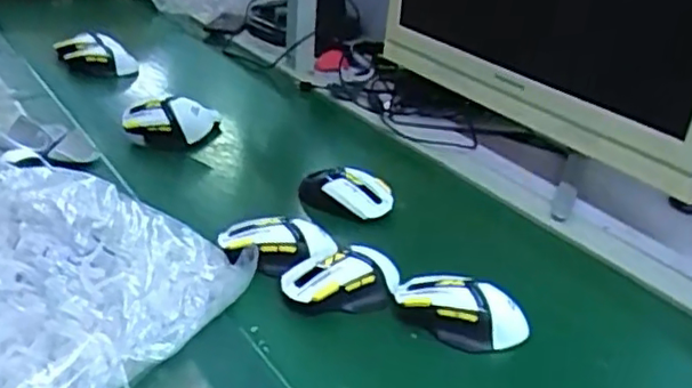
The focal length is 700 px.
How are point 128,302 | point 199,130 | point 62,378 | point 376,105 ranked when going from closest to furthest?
point 62,378 < point 128,302 < point 199,130 < point 376,105

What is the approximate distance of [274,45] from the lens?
1523 mm

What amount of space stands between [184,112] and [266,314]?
45.8 centimetres

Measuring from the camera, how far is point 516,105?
36.37 inches

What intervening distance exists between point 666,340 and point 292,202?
472 millimetres

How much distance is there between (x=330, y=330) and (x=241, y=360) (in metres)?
0.088

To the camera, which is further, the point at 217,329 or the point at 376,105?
the point at 376,105

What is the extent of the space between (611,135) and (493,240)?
8.63 inches

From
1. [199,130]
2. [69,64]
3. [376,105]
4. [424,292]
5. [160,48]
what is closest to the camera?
[424,292]

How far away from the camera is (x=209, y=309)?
61.2 centimetres

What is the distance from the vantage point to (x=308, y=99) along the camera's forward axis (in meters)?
1.285

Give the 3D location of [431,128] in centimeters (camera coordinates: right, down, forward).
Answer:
(13.2, -10.2, 108.4)

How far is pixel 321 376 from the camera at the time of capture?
0.586 meters

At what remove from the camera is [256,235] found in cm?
70.8

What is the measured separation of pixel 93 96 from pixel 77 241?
53.5 centimetres

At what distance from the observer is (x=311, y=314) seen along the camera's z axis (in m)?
0.638

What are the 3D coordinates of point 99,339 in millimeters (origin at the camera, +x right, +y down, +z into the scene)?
(-190, 112, 538)

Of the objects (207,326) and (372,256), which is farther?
(372,256)

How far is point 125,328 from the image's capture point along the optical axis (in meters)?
0.556

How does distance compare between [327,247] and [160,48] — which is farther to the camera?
[160,48]

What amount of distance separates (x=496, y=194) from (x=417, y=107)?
262 mm

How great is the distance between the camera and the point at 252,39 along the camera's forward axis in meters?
1.597

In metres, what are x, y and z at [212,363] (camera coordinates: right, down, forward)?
(-0.109, 0.138, 0.570)
